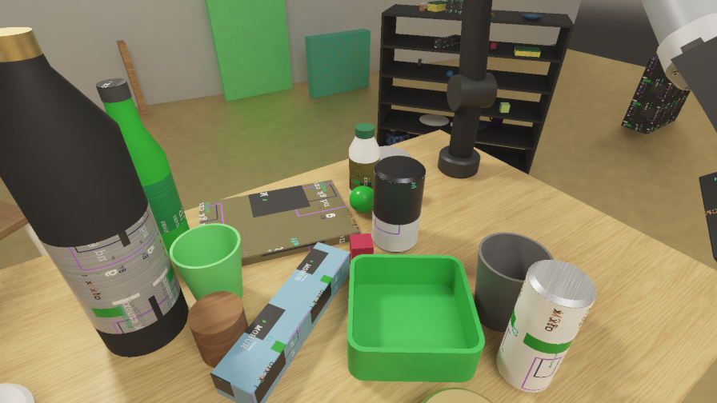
[request] The can seen at x=397, y=202 is how far from the cup seen at x=498, y=286 (mm)?
[reply] 157
[request] Tell which is farther away: the box seen at x=282, y=327 or the can seen at x=397, y=202.
[reply] can
[request] Can you tell how far the cup seen at x=498, y=286 is from the camera (mm)?
[reply] 388
[request] I'd like the distance from the camera to the book seen at x=283, y=220. Report lengths in mm.
[reply] 573
